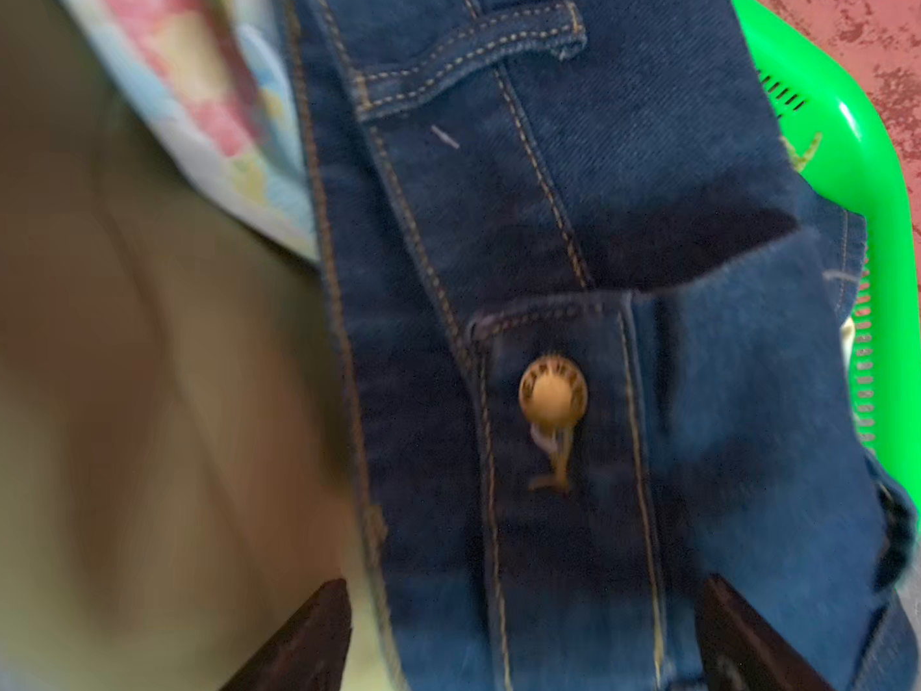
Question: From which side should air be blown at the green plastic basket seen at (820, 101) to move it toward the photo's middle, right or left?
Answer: right

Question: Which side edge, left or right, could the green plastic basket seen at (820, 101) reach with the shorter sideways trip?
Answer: right

